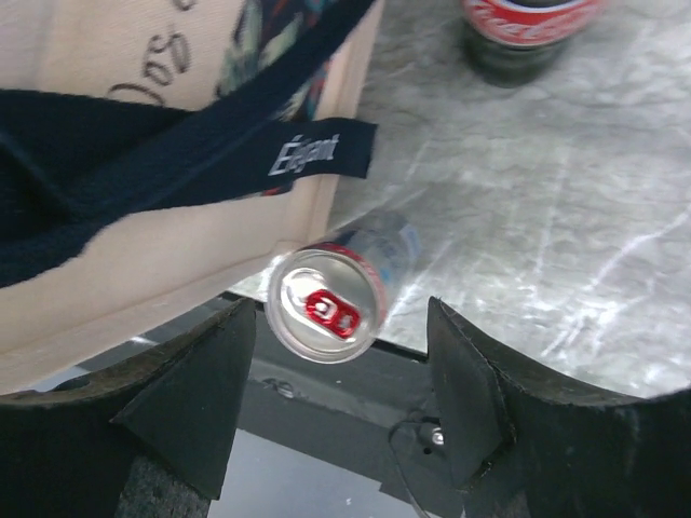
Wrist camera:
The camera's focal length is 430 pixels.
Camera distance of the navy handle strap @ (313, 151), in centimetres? 23.0
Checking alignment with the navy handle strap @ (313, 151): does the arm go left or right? left
